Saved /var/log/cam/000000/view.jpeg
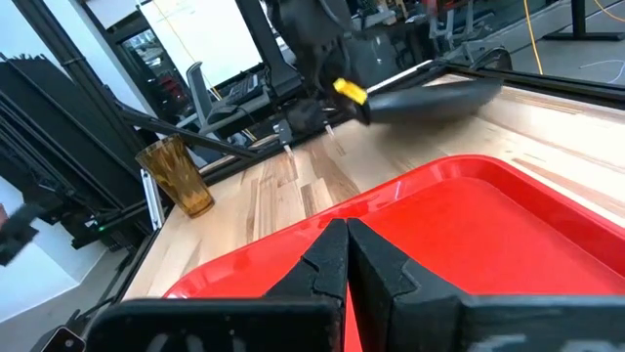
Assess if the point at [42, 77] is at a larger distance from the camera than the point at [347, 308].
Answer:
Yes
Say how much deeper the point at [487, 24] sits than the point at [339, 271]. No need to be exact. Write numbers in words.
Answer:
Three hundred fourteen centimetres
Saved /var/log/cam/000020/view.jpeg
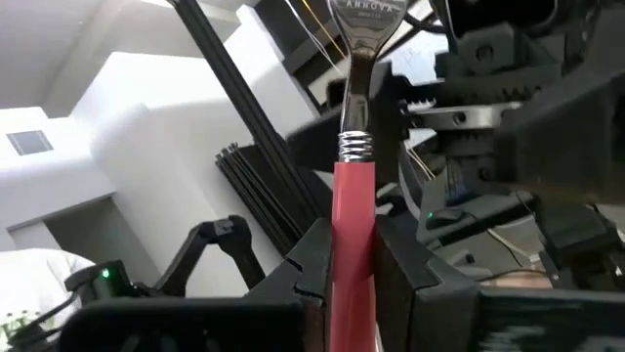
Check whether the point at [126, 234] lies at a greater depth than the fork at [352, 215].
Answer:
Yes
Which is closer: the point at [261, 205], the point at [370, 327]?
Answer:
The point at [370, 327]
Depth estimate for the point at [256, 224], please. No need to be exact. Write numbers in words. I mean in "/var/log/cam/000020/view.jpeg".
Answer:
Three hundred centimetres
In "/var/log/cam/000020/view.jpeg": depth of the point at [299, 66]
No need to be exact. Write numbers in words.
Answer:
Three hundred forty-nine centimetres
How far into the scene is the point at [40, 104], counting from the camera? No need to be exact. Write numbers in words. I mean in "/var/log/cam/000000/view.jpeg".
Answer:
Two hundred forty-one centimetres
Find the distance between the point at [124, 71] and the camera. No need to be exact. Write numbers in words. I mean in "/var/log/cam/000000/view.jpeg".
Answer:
Three hundred twenty-four centimetres
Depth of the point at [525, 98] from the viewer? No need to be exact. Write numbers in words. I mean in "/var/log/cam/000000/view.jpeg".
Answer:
Fifty centimetres
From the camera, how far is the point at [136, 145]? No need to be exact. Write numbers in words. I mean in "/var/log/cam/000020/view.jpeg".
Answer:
Two hundred eighty-four centimetres
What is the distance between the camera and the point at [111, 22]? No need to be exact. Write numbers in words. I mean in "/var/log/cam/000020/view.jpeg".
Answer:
Two hundred twenty-three centimetres
